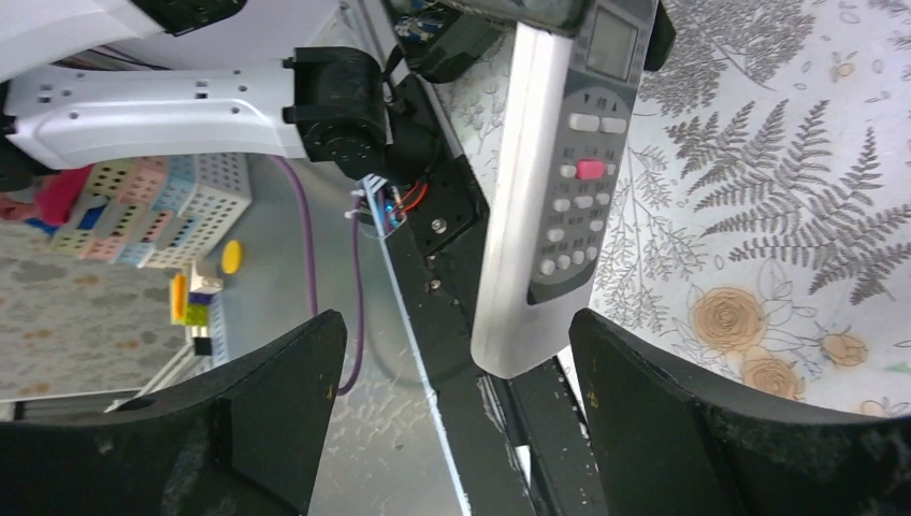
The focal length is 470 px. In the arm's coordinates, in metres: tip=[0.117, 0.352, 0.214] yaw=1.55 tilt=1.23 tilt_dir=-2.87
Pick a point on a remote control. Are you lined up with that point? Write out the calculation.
Remote control: at (574, 77)
Spot straight below the gripper: (657, 351)
Gap right in the picture ≈ 0.053 m (measured parallel to the ground, though from here the point appears left of the landing spot)
Gap up in the picture ≈ 0.055 m
Picture right, in the arm's axes = (cos(yaw), sin(yaw)) = (cos(1.55), sin(1.55)) = (0.021, 1.000)
Picture up, in the arm's axes = (-sin(yaw), cos(yaw)) = (-1.000, 0.021)
Move = gap right * picture right + gap up * picture up = 0.053 * (0.021, 1.000) + 0.055 * (-1.000, 0.021) = (-0.054, 0.054) m
New position = tip + move = (0.117, 0.352) + (-0.054, 0.054) = (0.063, 0.406) m
Length of the move = sqrt((-0.054)^2 + 0.054^2) = 0.076 m
Lined up (within 0.02 m)? 0.076 >= 0.02, so no
